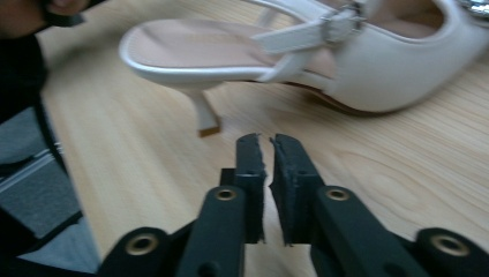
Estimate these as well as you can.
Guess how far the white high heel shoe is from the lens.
I'd estimate 121 mm.
